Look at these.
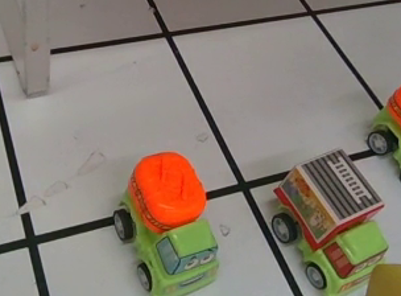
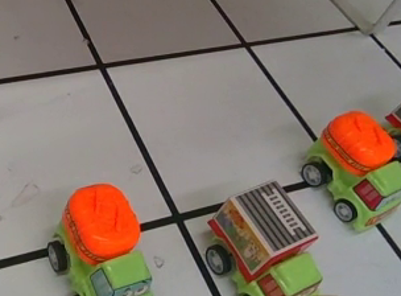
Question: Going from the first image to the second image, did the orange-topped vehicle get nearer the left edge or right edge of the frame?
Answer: left edge

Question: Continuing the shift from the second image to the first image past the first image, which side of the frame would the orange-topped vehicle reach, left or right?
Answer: right

